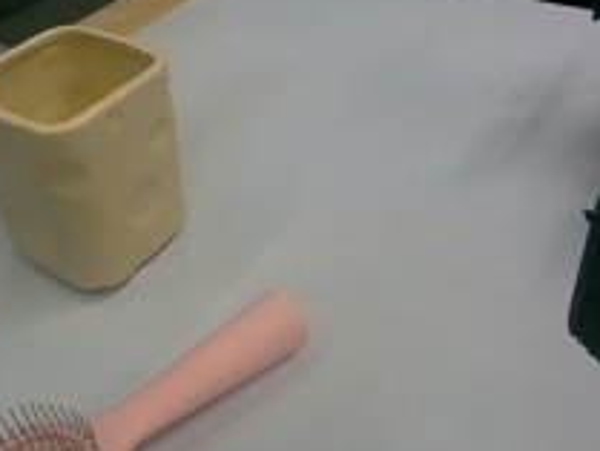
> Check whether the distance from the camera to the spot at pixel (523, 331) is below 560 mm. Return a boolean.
true
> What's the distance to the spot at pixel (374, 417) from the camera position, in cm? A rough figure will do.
about 29 cm
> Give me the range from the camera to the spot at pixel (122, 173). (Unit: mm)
about 286 mm
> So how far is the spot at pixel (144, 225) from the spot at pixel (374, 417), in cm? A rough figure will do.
about 14 cm
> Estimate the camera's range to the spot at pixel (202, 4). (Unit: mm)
about 583 mm
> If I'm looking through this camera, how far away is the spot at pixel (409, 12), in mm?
about 566 mm
